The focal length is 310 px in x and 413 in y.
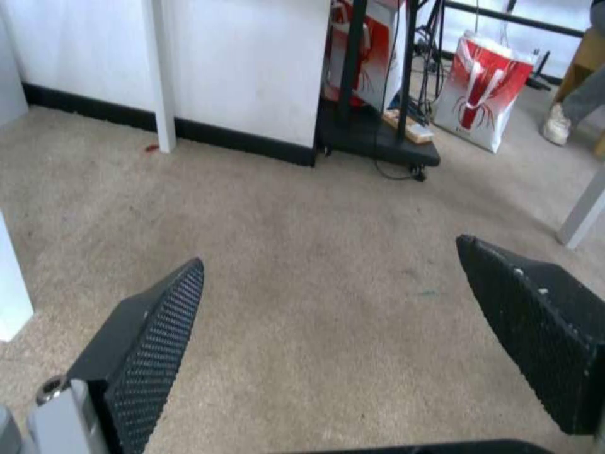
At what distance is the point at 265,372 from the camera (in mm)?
485

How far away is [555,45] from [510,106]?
198.5 centimetres

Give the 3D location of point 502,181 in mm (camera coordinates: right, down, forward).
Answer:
(752, -150, 1146)

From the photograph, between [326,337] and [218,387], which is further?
[326,337]

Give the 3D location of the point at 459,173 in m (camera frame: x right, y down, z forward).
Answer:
(0.577, -0.167, 1.124)

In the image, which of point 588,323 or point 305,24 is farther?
point 305,24

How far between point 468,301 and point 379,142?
467 mm

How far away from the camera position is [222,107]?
903mm

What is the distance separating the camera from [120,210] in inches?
27.19

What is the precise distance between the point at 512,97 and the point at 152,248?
136.7cm

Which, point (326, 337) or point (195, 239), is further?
point (195, 239)

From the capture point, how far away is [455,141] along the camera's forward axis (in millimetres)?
1337

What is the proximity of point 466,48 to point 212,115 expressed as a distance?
3.535 feet

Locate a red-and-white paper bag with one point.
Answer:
(482, 94)

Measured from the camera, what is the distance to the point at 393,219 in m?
0.85

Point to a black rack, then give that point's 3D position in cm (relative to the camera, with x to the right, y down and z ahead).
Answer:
[378,135], at (25.1, -24.6, 101.8)

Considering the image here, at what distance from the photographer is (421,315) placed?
626 mm

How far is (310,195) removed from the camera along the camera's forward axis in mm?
857

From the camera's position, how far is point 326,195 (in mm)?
866
